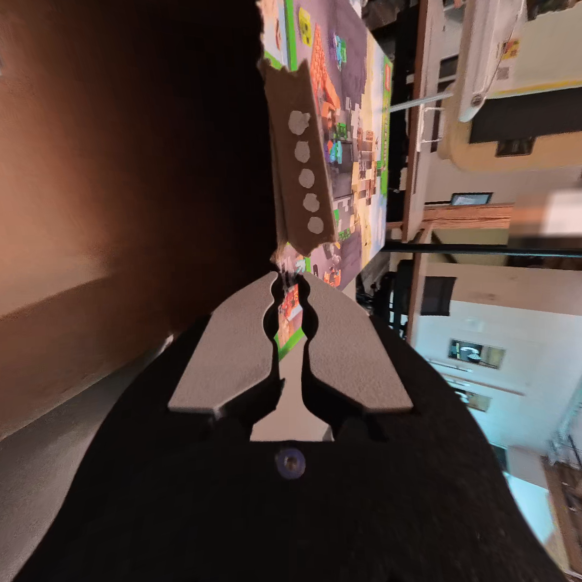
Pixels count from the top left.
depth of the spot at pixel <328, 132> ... 5.8 inches
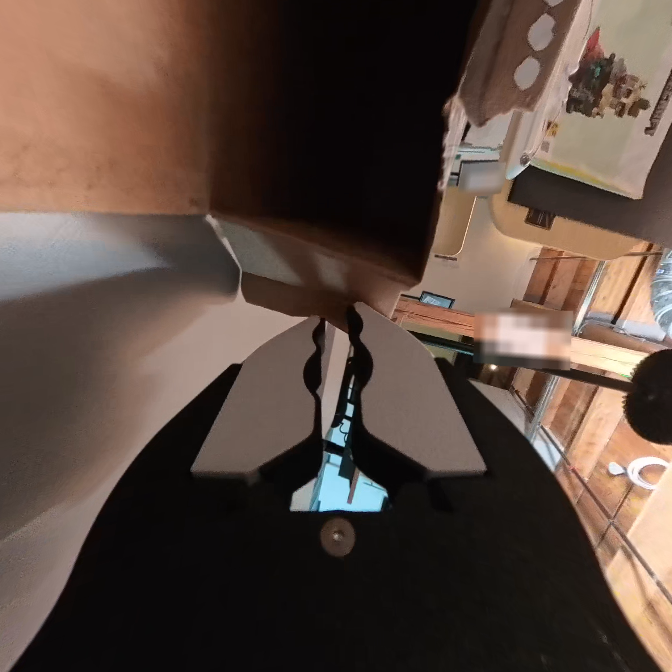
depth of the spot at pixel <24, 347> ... 2.9 inches
